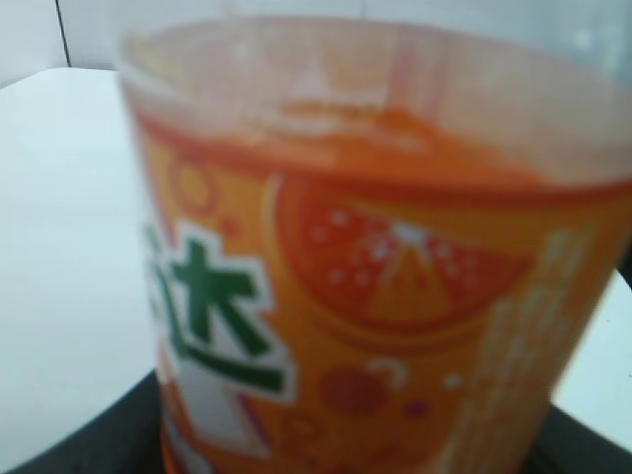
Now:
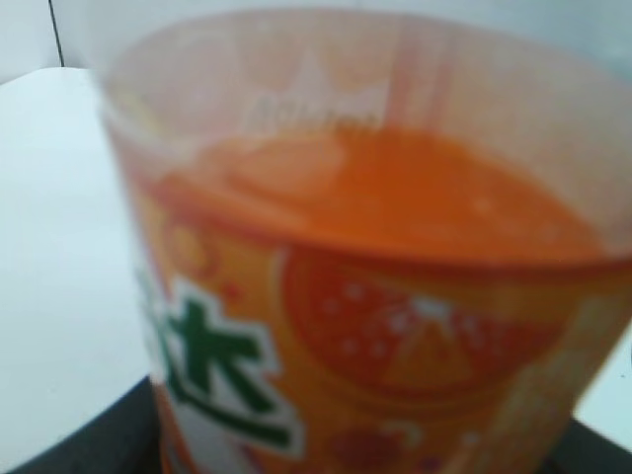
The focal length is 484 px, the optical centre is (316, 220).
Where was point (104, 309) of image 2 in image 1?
[109, 309]
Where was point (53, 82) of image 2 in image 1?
[60, 83]
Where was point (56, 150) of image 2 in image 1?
[62, 150]
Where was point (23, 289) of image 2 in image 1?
[28, 289]
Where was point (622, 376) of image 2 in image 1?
[630, 380]
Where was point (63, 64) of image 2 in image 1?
[71, 66]
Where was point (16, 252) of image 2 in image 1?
[22, 251]
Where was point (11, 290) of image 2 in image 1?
[17, 290]
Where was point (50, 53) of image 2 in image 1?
[57, 54]
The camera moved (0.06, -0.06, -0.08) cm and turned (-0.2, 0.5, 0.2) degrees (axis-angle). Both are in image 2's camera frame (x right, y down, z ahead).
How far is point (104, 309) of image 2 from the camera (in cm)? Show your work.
In image 1: (109, 309)
Lens distortion: small
Corrected for the turn = (109, 309) rotated by (0.2, -0.5, -0.2) degrees = (104, 308)
Shift in y = 308 − 309 = -1 px, too small to triangulate
Estimated depth ≈ 26.6 cm
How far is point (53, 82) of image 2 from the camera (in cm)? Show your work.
In image 1: (60, 83)
Lens distortion: small
Corrected for the turn = (60, 83) rotated by (0.2, -0.5, -0.2) degrees = (54, 81)
Shift in x = 54 − 53 = 1 px, too small to triangulate
Estimated depth ≈ 59.3 cm
